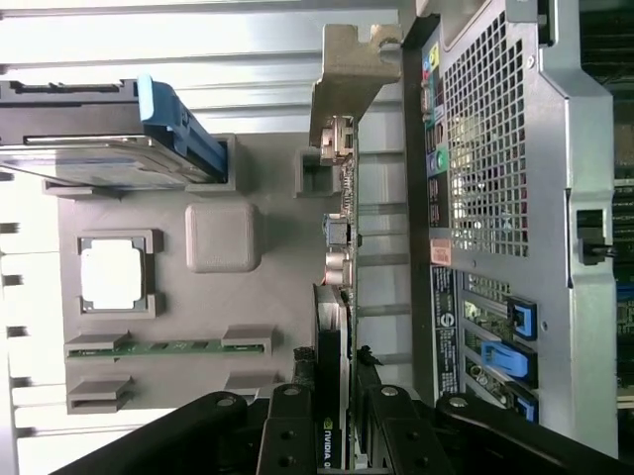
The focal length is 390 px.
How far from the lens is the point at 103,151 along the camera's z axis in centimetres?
16.0

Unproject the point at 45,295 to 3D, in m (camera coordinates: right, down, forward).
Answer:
(-0.212, 0.042, 0.302)

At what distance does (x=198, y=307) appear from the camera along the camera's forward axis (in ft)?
0.980

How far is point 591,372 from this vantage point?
14.0 cm

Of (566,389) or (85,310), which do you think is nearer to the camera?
(566,389)

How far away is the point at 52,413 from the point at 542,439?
35.2 centimetres

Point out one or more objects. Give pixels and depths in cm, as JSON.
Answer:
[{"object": "silvery end bracket", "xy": [349, 74], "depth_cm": 11.3}, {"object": "gpu", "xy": [332, 337], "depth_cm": 13.4}]

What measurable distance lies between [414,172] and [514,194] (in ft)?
0.392

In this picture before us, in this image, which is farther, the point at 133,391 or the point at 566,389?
the point at 133,391

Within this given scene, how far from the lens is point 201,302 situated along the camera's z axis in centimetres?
29.9

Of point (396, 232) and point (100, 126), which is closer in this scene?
point (100, 126)

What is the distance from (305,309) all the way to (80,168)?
7.00 inches

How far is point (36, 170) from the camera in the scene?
0.641 feet

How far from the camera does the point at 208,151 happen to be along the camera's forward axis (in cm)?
22.2

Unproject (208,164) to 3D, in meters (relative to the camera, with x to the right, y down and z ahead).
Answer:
(-0.063, -0.045, 0.228)

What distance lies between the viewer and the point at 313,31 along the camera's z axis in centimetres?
30.0

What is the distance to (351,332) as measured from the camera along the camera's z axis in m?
0.135

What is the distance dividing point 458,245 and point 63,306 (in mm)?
288
